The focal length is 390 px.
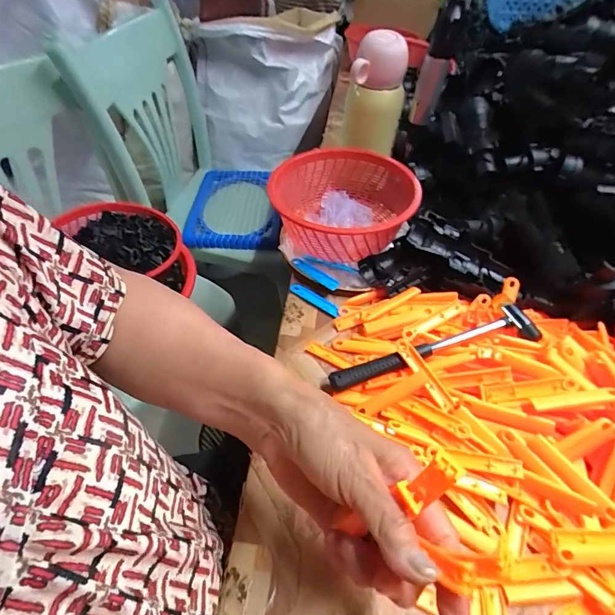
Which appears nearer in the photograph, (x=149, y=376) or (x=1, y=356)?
(x=1, y=356)

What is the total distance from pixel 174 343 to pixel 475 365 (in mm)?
270

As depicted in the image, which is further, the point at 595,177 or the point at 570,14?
the point at 570,14

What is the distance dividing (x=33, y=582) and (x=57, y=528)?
1.9 cm

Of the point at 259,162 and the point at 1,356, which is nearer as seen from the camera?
the point at 1,356

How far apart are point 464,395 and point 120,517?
0.954ft

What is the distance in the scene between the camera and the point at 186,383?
295mm

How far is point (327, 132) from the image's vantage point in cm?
75.2

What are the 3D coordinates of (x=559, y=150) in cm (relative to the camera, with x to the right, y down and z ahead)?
(30.8, -19.3, 48.3)

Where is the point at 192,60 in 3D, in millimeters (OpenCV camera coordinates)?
(-299, -639, 1015)

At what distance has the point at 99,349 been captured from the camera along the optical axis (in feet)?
0.981

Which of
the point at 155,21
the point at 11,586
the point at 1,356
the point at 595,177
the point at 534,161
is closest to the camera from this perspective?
the point at 11,586

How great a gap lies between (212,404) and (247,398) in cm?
3.2

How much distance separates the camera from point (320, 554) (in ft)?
0.978

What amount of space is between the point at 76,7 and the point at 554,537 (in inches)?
43.17

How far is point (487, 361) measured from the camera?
0.368 m

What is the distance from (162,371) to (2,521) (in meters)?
0.152

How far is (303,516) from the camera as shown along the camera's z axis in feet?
1.034

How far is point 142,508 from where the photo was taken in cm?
22.7

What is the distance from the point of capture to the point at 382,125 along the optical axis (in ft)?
1.904

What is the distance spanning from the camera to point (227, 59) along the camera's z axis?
101.1 centimetres

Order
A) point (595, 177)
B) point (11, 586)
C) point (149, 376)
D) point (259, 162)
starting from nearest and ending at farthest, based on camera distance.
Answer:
point (11, 586), point (149, 376), point (595, 177), point (259, 162)

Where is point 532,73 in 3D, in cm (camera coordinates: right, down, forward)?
(29.5, -30.8, 51.6)
